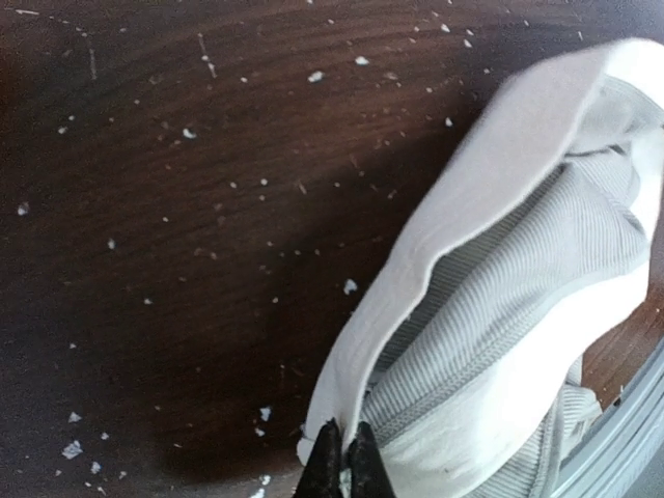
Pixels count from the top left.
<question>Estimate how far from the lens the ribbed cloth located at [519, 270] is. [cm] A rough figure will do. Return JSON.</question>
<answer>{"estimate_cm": 10}</answer>
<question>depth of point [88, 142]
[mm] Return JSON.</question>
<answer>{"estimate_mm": 82}</answer>
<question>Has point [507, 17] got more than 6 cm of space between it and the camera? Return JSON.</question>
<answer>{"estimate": true}</answer>
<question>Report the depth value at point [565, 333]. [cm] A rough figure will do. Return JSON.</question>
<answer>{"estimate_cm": 11}</answer>
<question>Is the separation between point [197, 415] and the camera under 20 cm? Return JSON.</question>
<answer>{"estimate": true}</answer>
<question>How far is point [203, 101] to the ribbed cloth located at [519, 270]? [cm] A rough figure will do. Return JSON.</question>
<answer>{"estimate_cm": 11}</answer>
